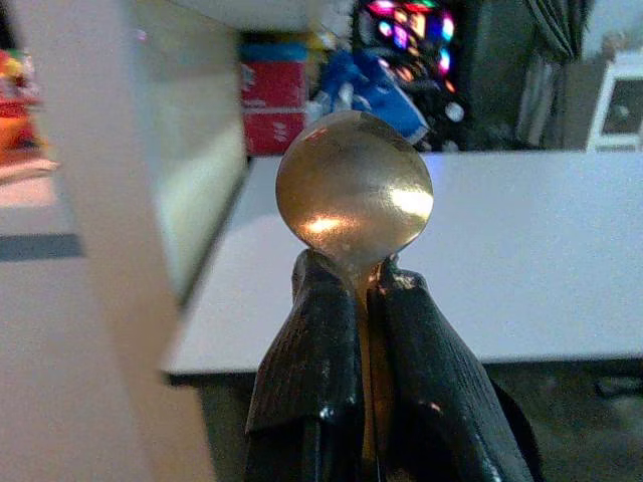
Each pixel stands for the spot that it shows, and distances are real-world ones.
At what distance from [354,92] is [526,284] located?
703mm

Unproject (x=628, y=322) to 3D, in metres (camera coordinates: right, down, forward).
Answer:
(0.244, 0.067, 0.328)

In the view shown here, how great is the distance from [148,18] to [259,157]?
19.19 inches

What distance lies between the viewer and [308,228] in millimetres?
103

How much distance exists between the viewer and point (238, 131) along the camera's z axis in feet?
2.748

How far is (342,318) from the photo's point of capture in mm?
69

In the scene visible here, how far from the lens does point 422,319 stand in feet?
0.228

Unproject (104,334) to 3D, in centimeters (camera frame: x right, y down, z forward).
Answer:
(-26.4, 11.3, 48.7)

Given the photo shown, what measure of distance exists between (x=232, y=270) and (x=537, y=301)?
280 millimetres

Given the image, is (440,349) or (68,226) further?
(68,226)

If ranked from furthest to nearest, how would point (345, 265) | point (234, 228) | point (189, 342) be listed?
point (234, 228) → point (189, 342) → point (345, 265)

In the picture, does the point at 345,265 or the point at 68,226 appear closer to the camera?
the point at 345,265

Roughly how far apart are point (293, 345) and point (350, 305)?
0.014m

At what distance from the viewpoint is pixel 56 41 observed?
0.340 meters

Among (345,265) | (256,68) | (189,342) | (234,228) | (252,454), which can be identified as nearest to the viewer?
(252,454)

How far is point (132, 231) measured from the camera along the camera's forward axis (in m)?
0.410

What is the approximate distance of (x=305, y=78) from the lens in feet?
2.927

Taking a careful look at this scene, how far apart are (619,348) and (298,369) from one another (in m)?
0.331

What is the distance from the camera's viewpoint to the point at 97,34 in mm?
338

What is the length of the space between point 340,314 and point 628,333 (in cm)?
34.4

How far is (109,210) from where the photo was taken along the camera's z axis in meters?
0.401

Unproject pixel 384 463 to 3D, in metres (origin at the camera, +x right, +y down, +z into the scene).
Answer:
(0.009, 0.036, 0.065)

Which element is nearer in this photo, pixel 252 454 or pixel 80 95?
pixel 252 454
